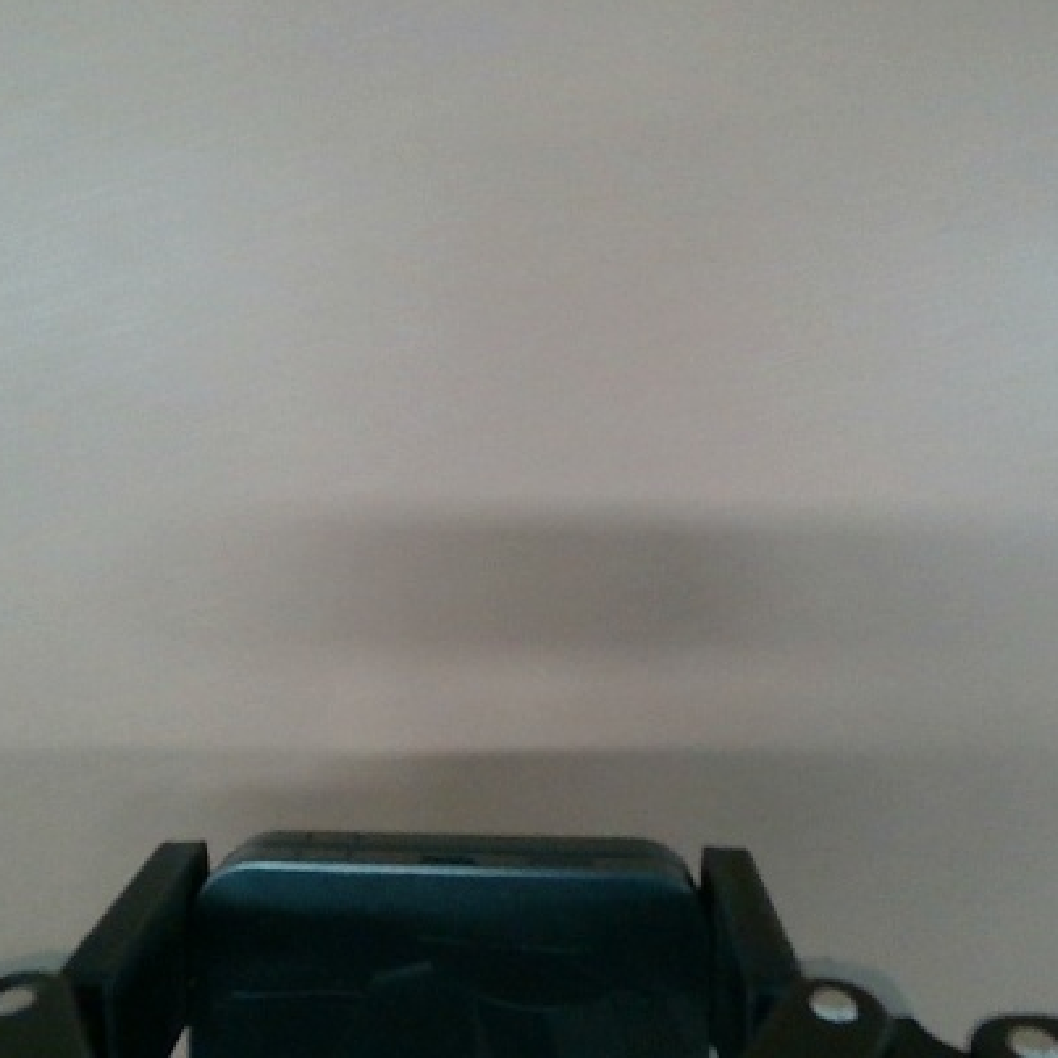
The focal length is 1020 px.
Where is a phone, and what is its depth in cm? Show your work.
Location: (408, 988)
Endpoints: (195, 988), (707, 988)
Span in the image = 707 − 195 = 512 px
Actual span ≈ 7.1 cm
Distance from the camera = focal length × actual span / span in the image = 1020 × 7.1 / 512 = 14.1 cm
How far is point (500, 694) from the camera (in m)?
0.233
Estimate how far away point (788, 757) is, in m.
0.243
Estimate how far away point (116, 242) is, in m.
0.214
